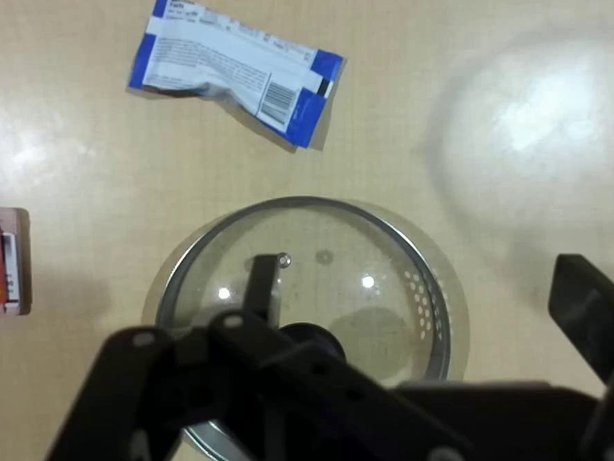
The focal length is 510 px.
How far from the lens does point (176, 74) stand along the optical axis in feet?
1.147

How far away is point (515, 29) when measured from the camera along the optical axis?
14.41 inches

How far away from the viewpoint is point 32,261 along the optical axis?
0.385 m

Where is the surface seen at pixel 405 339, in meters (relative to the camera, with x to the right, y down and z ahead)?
(0.075, 0.083, 0.382)

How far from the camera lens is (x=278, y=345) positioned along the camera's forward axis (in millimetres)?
103

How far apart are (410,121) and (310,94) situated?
0.252ft

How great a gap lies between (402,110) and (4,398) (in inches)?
14.60

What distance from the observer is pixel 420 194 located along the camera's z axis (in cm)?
37.6

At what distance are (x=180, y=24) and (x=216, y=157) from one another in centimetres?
9.4

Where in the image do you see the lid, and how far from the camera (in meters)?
(328, 287), 0.380 meters

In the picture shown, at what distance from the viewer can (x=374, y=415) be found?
0.263 feet

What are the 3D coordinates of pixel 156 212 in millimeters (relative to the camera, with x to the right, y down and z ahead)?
(-111, -13, 380)

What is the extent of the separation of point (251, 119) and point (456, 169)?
0.157 meters

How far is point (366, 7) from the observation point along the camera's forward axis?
36.6cm

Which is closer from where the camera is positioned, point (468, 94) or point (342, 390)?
point (342, 390)

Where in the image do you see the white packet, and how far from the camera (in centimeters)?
(224, 63), 35.1 centimeters

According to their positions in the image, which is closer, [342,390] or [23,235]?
[342,390]

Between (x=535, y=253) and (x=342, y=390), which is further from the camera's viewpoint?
(x=535, y=253)

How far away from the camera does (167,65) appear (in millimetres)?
352
